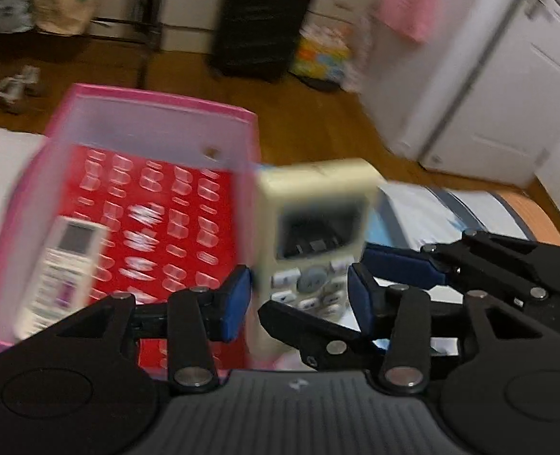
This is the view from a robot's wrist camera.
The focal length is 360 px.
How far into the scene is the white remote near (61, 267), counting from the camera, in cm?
29.0 cm.
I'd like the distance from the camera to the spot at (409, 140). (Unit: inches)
The depth is 55.7 in.
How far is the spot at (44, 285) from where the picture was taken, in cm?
The depth is 27.2 cm.
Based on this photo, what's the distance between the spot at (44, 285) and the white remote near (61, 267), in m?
Somewhere around 0.025 m.
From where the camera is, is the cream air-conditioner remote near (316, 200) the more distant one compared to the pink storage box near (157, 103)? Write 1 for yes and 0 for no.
0
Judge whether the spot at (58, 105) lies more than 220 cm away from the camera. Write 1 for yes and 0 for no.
0
